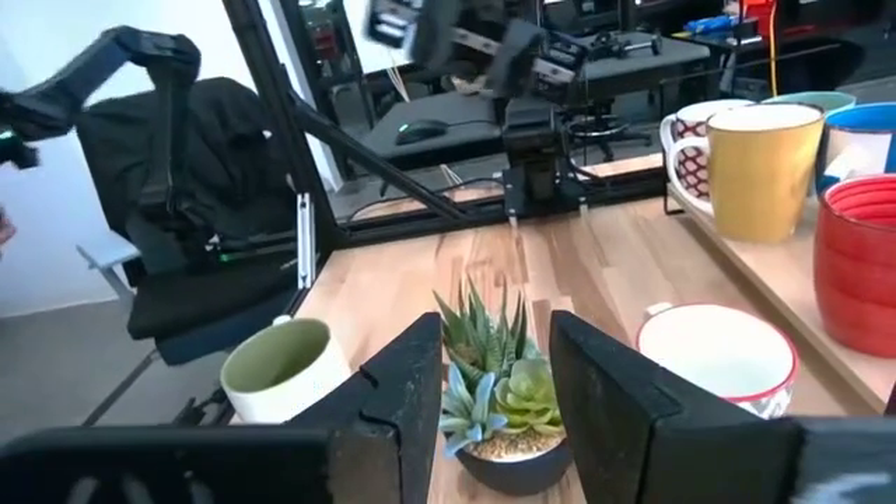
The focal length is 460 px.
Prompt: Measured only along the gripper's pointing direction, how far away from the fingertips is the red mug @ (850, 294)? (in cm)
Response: 16.9cm in the pointing direction.

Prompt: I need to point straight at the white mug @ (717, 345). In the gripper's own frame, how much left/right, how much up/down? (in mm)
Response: Shift 163mm to the right and 107mm down.

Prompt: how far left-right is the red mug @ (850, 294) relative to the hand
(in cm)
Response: Looks like 24.6cm to the right.

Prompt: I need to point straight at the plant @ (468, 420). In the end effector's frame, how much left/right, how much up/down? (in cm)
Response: The gripper should go 0.3cm to the left and 14.5cm down.

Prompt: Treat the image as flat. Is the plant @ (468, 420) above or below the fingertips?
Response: The plant @ (468, 420) appears below the fingertips in the image.

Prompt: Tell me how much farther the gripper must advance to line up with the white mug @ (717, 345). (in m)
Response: About 0.164m.

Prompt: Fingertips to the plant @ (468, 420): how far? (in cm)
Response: 19.9cm, roughly.

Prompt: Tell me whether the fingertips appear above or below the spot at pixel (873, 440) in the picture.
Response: The fingertips appear above the spot at pixel (873, 440) in the picture.

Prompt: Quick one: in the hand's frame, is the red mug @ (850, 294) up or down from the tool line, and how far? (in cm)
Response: The gripper should go 7.2cm down.

